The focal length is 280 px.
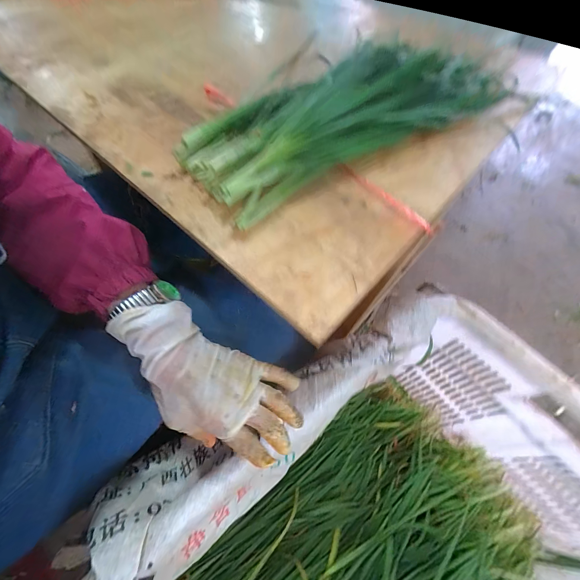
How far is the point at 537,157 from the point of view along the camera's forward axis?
104.2cm

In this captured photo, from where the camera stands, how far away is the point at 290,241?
24.5 centimetres

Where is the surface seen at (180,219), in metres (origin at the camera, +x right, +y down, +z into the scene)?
(-0.102, -0.066, 0.257)

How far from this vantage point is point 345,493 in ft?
1.583

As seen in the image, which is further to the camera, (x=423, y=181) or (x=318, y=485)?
(x=318, y=485)

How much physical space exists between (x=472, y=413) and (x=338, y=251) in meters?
0.441

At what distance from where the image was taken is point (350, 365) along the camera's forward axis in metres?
0.335

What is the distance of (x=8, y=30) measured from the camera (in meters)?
0.421

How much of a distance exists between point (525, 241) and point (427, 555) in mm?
898

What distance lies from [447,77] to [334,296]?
33.5 cm

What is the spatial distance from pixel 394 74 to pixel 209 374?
13.49 inches

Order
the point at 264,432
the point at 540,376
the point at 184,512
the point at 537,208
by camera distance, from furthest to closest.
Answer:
the point at 537,208 > the point at 540,376 > the point at 184,512 > the point at 264,432

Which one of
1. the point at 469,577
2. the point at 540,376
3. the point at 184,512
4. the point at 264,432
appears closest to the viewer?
the point at 264,432

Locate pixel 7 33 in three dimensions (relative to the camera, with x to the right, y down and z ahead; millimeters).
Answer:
(-431, -392, 422)

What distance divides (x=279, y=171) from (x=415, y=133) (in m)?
0.170

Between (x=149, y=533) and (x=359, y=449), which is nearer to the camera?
(x=149, y=533)

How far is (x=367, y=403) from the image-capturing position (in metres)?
0.556

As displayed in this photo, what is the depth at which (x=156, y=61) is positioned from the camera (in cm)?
40.8

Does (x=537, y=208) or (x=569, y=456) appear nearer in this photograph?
(x=569, y=456)

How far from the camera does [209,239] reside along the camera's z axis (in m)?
0.244

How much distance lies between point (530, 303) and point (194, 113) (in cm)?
94.5

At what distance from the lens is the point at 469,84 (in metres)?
0.354

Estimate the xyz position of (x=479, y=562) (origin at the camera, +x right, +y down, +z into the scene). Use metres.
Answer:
(0.288, 0.414, 0.420)
